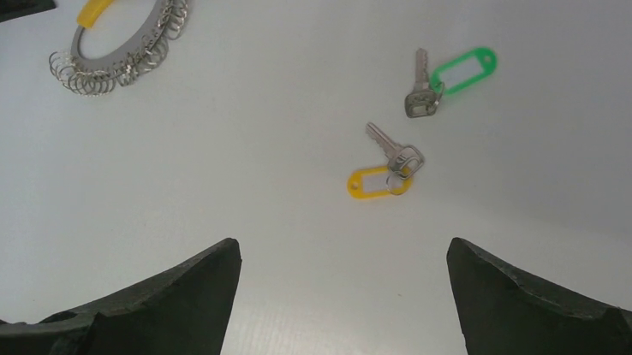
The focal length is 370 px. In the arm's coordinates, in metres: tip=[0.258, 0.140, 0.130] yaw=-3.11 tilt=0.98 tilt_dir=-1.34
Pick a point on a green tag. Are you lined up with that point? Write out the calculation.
Green tag: pixel (471, 68)
Going straight down, the gripper lands at: (392, 237)
Offset right in the image ~ 0.058 m
Offset up in the image ~ 0.121 m
Image right, in the arm's axes = (cos(yaw), sin(yaw)) = (cos(-3.11), sin(-3.11)) = (-1.000, -0.032)
Image up, in the arm's axes = (-sin(yaw), cos(yaw)) = (0.032, -1.000)
Move = offset right * image right + offset up * image up = 0.058 * (-1.000, -0.032) + 0.121 * (0.032, -1.000) = (-0.054, -0.123) m
New position = tip + move = (0.258, 0.140) + (-0.054, -0.123) = (0.204, 0.017) m
Length of the move = sqrt((-0.054)**2 + (-0.123)**2) = 0.134 m
Lined up (within 0.02 m)? 0.134 >= 0.02, so no
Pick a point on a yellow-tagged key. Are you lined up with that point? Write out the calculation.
Yellow-tagged key: pixel (372, 183)
Going straight down, the gripper lands at: (392, 237)
Offset right in the image ~ -0.015 m
Offset up in the image ~ 0.040 m
Image right, in the arm's axes = (cos(yaw), sin(yaw)) = (cos(-3.11), sin(-3.11)) = (-1.000, -0.032)
Image up, in the arm's axes = (-sin(yaw), cos(yaw)) = (0.032, -1.000)
Move = offset right * image right + offset up * image up = -0.015 * (-1.000, -0.032) + 0.040 * (0.032, -1.000) = (0.016, -0.040) m
New position = tip + move = (0.258, 0.140) + (0.016, -0.040) = (0.274, 0.100) m
Length of the move = sqrt(0.016**2 + (-0.040)**2) = 0.043 m
Lined up (within 0.02 m)? 0.043 >= 0.02, so no
